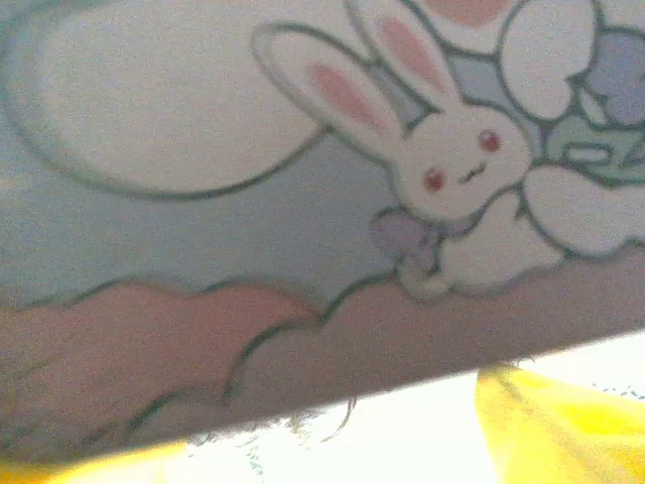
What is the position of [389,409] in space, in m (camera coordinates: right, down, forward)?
(0.021, 0.054, 0.127)

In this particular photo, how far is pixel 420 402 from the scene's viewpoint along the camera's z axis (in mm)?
127

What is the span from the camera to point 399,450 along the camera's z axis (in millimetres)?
129

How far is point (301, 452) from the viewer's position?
0.422ft

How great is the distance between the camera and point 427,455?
5.10 inches

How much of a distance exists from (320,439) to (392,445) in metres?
0.024

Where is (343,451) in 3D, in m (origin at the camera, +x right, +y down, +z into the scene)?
(0.006, 0.069, 0.129)

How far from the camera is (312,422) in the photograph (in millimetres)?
127

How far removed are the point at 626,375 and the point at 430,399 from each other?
0.212 feet

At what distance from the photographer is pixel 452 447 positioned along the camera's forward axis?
12.9 centimetres

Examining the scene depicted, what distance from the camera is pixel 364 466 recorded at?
0.426 ft

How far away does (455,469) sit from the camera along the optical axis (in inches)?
5.15

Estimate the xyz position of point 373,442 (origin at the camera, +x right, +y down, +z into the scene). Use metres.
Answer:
(0.016, 0.066, 0.128)

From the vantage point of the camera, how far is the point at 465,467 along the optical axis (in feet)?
0.428
